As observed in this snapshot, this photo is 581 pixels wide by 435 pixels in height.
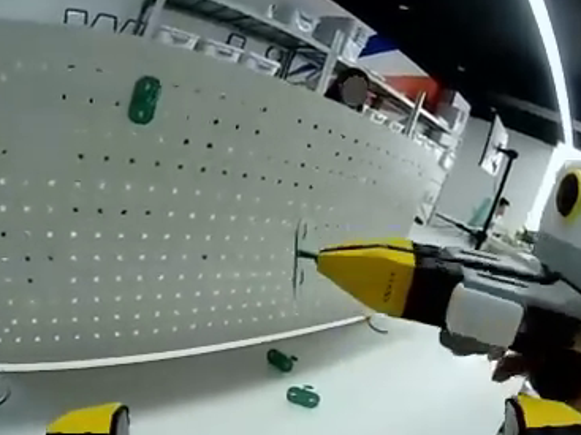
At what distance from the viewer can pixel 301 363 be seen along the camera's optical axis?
19.00 inches

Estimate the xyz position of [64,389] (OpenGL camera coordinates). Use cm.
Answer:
(-26.9, -18.9, -28.5)

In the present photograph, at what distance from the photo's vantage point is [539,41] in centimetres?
235.1

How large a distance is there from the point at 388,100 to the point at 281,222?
3.64m

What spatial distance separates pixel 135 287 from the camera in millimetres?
344

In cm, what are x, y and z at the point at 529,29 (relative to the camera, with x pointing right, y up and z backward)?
(223.7, 191.8, -224.4)

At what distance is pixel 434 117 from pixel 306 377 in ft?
14.07

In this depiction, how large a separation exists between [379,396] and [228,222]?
34.2 cm

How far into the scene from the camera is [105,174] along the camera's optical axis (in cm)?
28.1

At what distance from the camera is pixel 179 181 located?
0.33m

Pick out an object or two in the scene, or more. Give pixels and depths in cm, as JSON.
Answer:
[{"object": "white pegboard", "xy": [170, 222], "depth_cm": 34.3}, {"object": "green hook", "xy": [144, 100], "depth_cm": 27.6}]

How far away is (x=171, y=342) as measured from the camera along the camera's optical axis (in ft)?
1.32

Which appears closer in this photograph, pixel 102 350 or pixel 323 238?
pixel 102 350

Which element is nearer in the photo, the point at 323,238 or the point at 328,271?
the point at 328,271

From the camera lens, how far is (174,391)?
35.4 cm

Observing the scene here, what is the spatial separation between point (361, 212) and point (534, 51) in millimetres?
3661

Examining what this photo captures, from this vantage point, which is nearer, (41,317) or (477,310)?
(477,310)

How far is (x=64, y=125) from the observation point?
0.24 meters
